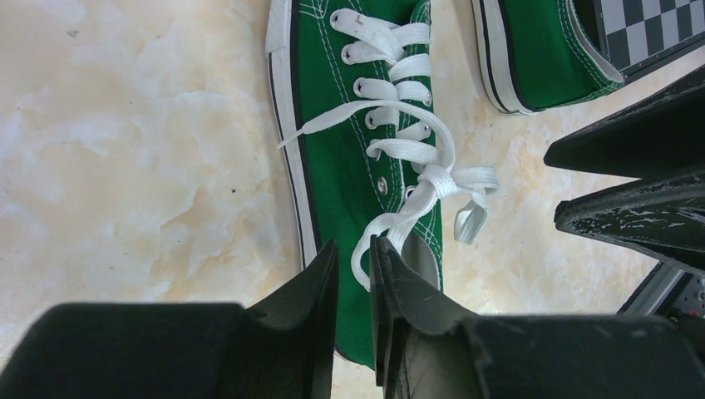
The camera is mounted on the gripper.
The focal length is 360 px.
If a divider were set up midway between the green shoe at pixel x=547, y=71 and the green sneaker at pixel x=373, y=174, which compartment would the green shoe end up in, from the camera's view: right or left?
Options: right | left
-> right
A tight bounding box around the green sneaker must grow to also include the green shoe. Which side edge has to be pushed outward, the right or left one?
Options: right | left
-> right
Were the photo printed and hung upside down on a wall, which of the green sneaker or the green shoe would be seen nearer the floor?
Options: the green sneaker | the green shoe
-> the green shoe
